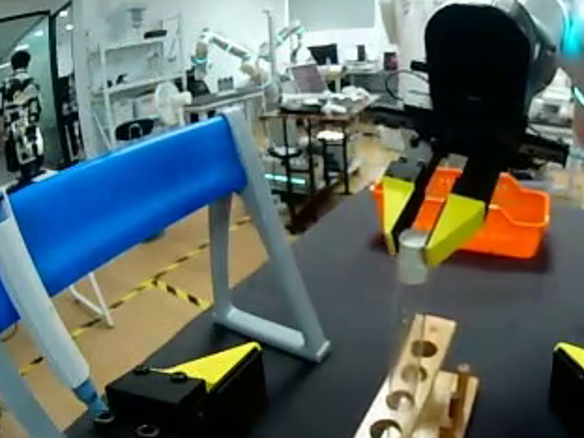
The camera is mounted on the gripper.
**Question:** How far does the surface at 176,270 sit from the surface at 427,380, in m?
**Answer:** About 2.120 m.

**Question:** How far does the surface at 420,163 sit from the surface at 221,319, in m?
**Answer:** About 0.366 m.

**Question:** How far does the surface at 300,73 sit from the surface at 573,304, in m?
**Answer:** About 2.195 m.

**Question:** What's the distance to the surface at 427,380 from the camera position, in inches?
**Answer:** The camera is 10.8 in from the surface at 427,380.

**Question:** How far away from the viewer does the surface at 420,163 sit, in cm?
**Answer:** About 22.7 cm from the camera.

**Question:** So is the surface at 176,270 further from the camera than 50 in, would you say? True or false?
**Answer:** true

